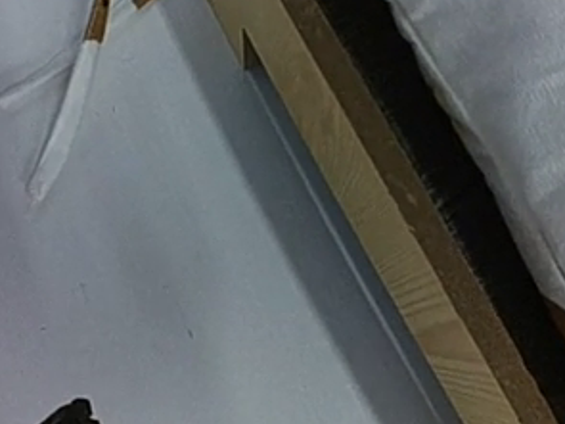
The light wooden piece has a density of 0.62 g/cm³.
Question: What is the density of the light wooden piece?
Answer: 0.62 g/cm³

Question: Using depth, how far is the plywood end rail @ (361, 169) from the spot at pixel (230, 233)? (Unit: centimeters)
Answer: 10.4 centimeters

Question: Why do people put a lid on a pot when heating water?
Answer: A lid keeps the heat in, so the water boils sooner.

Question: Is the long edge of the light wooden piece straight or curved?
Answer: Straight

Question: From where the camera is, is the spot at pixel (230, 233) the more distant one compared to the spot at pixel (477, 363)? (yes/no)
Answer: yes

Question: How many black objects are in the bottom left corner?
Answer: Just one

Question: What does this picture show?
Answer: A long piece of light wood runs diagonally beside a pale, smooth surface, with a brown strip, a dark gap and whitish fabric on its other side.

